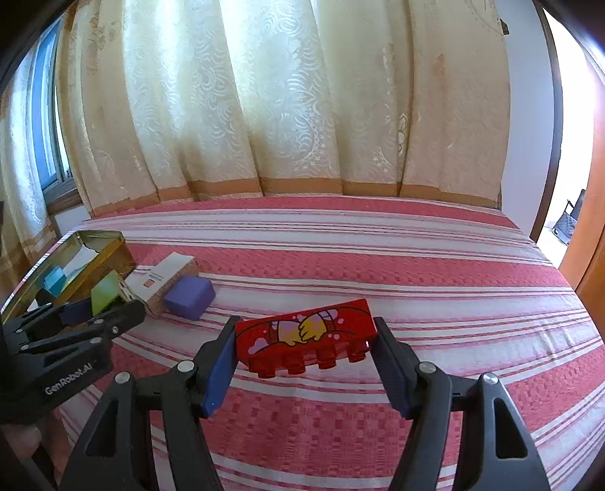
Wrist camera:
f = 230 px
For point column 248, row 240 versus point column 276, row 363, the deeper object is point column 248, row 240.
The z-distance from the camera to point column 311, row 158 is 14.8 inches.
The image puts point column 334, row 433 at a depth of 4.5 inches.
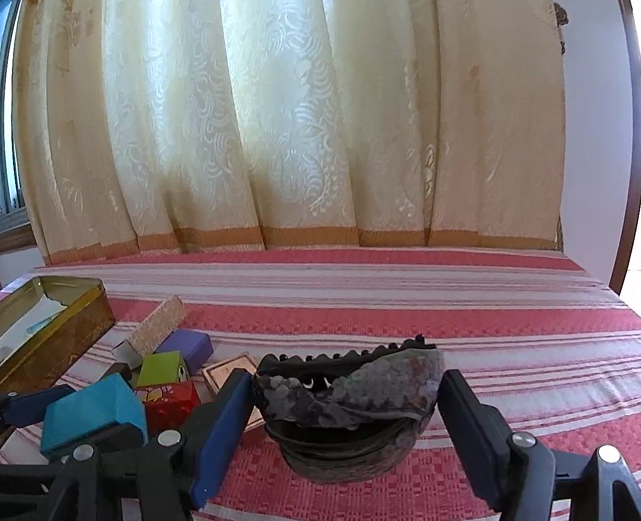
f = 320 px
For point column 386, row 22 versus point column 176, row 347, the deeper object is point column 386, row 22.
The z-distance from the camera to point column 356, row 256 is 18.1 inches.
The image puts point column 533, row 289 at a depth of 13.4 inches.
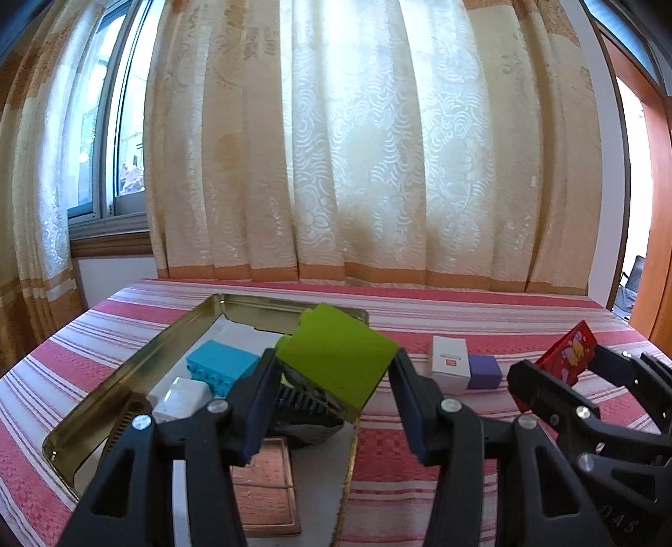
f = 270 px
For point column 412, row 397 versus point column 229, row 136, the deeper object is point column 229, row 136.
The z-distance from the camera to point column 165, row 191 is 17.8 inches.
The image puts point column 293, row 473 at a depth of 5.7 inches.
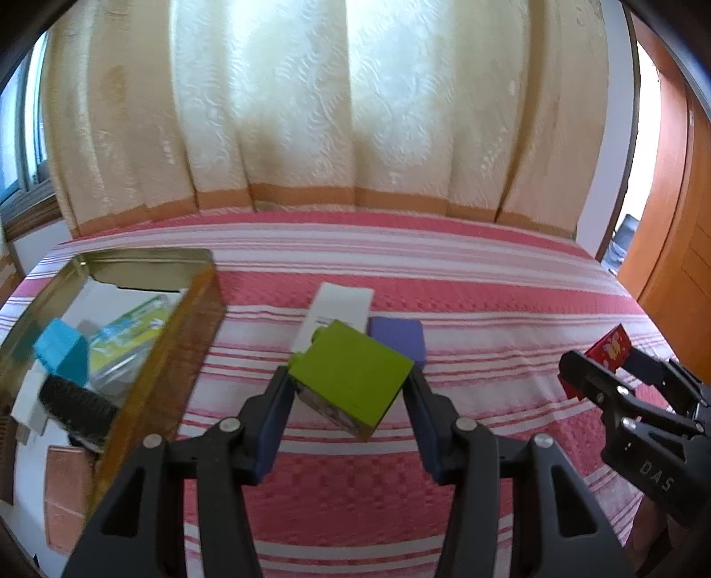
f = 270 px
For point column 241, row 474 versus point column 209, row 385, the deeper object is point column 209, row 385.
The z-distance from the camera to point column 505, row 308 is 9.4 inches.
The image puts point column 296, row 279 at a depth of 10.0 inches.
